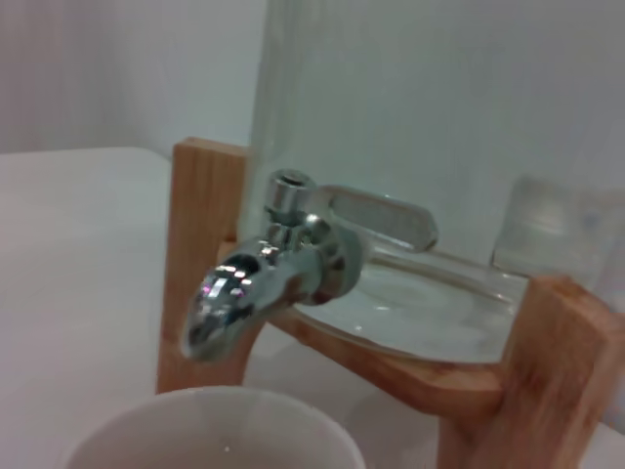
**Camera-to-spot at pixel column 390, row 269 range?
[1] 24.2 cm
[2] 11.5 cm**
[1] 24.2 cm

**Camera-to-spot at pixel column 150, row 34 range?
[1] 63.0 cm
[2] 265.0 cm
[3] 129.2 cm**
[1] 63.0 cm

**Camera-to-spot at pixel column 207, row 373 range?
[1] 14.8 cm
[2] 29.8 cm**
[2] 29.8 cm

**Camera-to-spot at pixel column 280, row 239 range?
[1] 25.5 cm
[2] 17.9 cm**
[2] 17.9 cm

**Camera-to-spot at pixel column 460, row 370 range?
[1] 20.5 cm
[2] 12.6 cm**
[1] 20.5 cm

**Camera-to-spot at pixel column 309, row 295 range?
[1] 19.4 cm
[2] 8.7 cm
[3] 13.0 cm**
[1] 19.4 cm

